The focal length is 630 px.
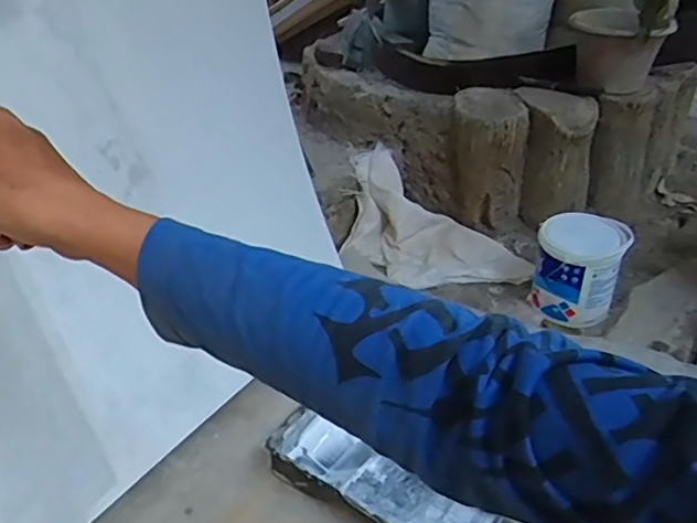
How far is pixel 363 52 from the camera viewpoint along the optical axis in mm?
2073

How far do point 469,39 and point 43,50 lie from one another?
121.2cm

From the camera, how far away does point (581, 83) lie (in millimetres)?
1684

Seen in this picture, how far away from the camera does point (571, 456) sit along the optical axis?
286mm

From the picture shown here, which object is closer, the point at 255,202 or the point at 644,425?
the point at 644,425

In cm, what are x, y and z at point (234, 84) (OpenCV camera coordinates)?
(-20.7, -32.1, 115.0)

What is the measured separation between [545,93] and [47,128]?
3.968 ft

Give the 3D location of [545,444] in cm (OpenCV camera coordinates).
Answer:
(9.2, 8.5, 29.4)

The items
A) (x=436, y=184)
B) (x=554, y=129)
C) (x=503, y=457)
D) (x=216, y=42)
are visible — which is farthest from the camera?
(x=436, y=184)

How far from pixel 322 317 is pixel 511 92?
4.841ft

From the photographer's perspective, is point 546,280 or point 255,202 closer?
point 255,202

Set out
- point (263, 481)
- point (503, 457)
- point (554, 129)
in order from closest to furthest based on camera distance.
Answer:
point (503, 457)
point (263, 481)
point (554, 129)

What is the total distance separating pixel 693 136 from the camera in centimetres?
244.4

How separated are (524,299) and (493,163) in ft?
1.192

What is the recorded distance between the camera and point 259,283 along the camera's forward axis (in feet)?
1.194

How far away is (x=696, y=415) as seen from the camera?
264 millimetres

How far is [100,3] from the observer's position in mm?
940

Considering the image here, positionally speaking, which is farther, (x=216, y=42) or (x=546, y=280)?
(x=546, y=280)

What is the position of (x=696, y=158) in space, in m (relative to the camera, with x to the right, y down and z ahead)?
(1.199, -0.355, 2.176)

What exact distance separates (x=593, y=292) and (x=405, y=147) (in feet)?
2.148

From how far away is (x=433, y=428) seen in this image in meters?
0.342

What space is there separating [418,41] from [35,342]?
147.6 cm

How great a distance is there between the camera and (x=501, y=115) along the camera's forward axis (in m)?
1.560
